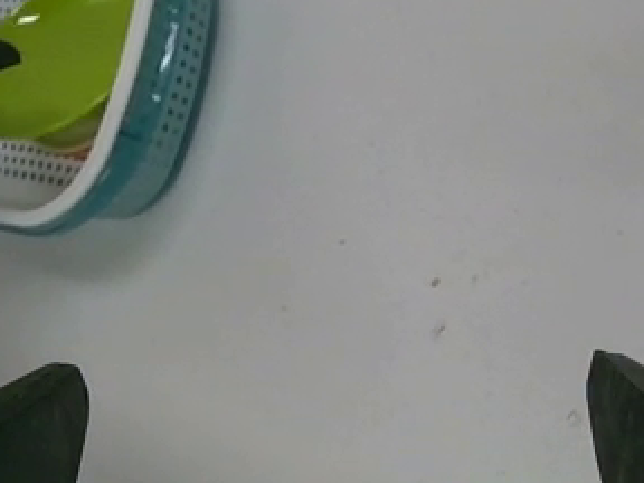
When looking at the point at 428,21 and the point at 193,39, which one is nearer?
the point at 428,21

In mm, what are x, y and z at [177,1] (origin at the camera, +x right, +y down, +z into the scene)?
(-89, -149, 557)

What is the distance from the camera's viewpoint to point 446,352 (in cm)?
47.6

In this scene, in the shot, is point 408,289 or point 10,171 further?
point 10,171

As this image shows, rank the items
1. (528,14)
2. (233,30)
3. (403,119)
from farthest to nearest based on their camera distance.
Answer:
(233,30) > (403,119) > (528,14)

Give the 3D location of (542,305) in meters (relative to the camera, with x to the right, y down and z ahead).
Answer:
(0.113, 0.033, 0.449)

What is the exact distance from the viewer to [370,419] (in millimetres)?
496

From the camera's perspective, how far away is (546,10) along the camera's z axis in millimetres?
477

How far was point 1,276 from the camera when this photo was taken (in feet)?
2.359

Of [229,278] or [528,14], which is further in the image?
[229,278]

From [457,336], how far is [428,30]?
0.181 metres

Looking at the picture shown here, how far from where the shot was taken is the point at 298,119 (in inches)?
22.31

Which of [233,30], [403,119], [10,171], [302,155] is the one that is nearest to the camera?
[403,119]

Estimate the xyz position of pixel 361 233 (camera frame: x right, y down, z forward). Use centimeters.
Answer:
(2.3, -0.4, 52.3)

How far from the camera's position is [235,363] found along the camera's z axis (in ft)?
1.839

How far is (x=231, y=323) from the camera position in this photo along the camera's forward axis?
56.8 centimetres

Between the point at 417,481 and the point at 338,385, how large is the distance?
7.4cm

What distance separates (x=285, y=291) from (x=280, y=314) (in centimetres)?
1.4

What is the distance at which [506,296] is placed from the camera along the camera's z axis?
18.17 inches

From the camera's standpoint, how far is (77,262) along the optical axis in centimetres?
66.7

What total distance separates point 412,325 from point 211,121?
0.216 metres

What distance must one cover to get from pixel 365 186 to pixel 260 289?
9.6 cm
